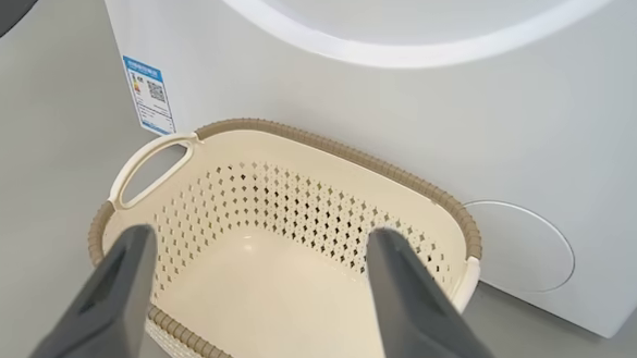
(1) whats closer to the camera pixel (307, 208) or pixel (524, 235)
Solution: Pixel (524, 235)
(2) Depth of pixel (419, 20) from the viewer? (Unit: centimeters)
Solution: 39.9 cm
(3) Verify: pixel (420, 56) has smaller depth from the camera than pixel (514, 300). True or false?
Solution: True
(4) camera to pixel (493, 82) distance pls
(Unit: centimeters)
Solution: 38.1 cm
